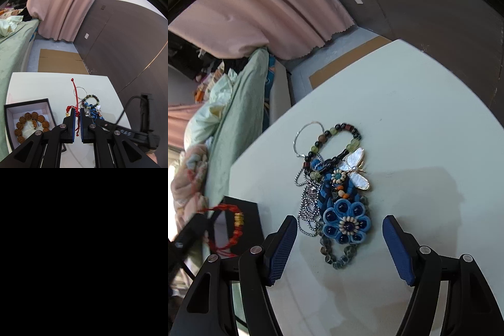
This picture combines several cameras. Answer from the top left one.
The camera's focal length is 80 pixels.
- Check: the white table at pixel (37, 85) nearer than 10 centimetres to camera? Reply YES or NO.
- NO
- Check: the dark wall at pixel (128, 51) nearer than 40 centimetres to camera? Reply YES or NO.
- NO
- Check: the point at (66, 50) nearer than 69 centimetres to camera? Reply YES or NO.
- NO
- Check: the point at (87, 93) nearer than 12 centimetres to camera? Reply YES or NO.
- NO
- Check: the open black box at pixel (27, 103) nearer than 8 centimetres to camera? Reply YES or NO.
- NO
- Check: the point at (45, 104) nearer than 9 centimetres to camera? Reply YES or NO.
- NO
